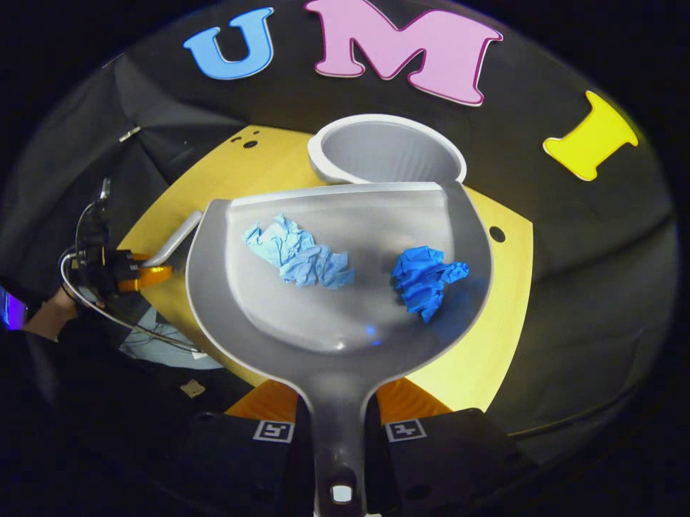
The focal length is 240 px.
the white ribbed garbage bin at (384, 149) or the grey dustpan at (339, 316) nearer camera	The grey dustpan.
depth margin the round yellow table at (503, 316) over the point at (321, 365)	26cm.
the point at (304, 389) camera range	10cm.
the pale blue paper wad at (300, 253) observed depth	17cm.
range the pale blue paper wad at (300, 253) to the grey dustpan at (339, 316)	6cm.
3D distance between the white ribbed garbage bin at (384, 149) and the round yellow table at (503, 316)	44cm.
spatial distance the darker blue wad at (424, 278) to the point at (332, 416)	11cm.
